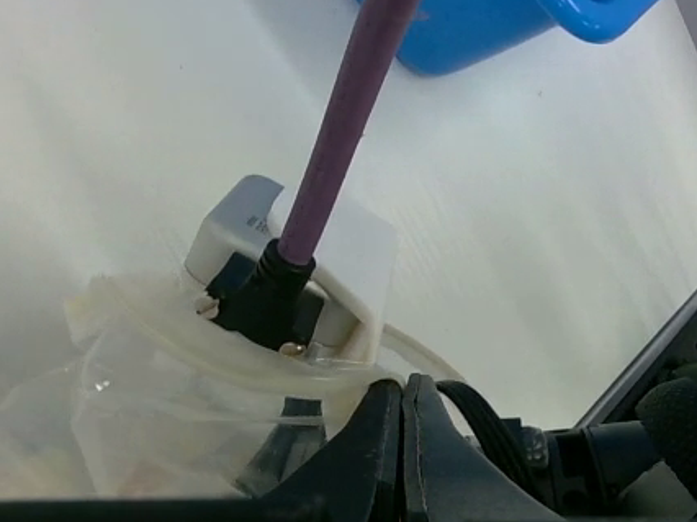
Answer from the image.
Q: Which sits in front relative to the camera, the surface at (483, 174) or the surface at (308, 216)?
A: For the surface at (483, 174) versus the surface at (308, 216), closer to the camera is the surface at (308, 216).
Q: Say how far the surface at (308, 216) is from the surface at (483, 174). Report lengths in cm.
A: The straight-line distance between the surface at (308, 216) and the surface at (483, 174) is 28.3 centimeters.
Q: Give me the direct distance from the surface at (617, 360) to the surface at (478, 102). Report lengths in cm.
A: Going straight from the surface at (617, 360) to the surface at (478, 102) covers 20.0 centimeters.
Q: Depth of the surface at (367, 329) from the viewer? Report lengths in cm.
A: Looking through the camera, the surface at (367, 329) is about 14.4 centimeters away.
